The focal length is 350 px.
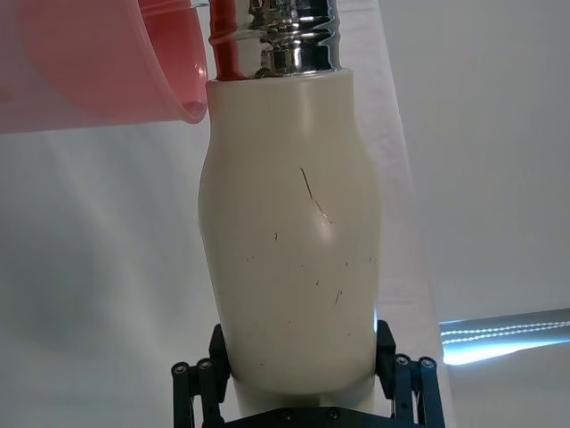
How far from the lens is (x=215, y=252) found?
11.9 cm

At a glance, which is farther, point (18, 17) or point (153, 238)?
point (153, 238)

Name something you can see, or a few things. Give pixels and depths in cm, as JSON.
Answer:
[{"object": "thermos", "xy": [289, 242], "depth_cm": 10.9}, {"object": "cup lid", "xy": [108, 62], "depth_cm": 8.7}]

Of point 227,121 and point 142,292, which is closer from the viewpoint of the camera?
point 227,121

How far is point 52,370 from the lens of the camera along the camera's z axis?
145 millimetres

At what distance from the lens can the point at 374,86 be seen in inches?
23.33

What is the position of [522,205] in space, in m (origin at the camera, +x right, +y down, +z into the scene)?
(0.479, -0.029, 0.710)

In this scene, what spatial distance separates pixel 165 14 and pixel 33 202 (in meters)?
0.10

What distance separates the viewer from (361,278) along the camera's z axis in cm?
12.2

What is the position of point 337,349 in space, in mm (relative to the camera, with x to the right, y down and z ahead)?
(19, 48, 130)

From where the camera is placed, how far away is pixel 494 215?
71.1 cm

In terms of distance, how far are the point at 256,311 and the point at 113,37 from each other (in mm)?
91

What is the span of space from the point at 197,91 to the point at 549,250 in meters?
0.83

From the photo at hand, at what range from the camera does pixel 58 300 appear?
0.15m

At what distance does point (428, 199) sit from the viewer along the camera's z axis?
70.5cm

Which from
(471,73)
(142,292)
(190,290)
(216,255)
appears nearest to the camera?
(216,255)

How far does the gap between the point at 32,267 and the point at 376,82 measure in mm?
577

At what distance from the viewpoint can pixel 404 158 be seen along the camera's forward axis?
0.58m
